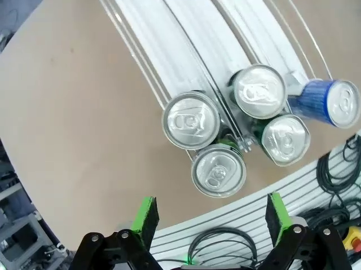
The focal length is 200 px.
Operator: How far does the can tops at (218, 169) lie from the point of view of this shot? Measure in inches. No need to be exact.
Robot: 8 inches
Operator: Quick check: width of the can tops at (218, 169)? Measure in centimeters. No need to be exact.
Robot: 6 centimeters
